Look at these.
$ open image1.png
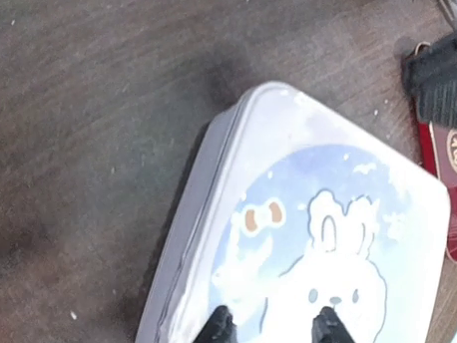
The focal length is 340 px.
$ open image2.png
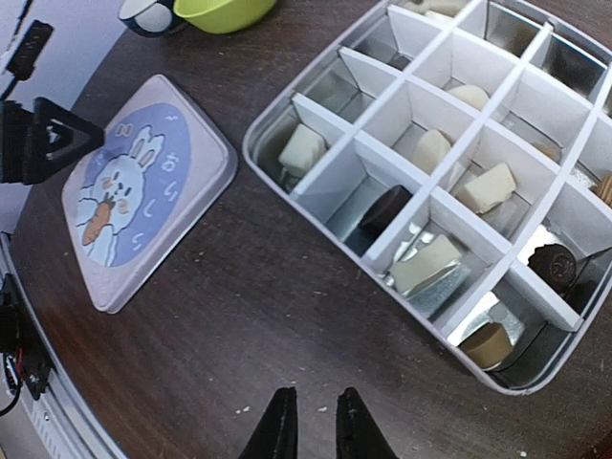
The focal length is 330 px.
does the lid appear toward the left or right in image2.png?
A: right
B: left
B: left

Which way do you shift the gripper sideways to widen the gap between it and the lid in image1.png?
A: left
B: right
A: left

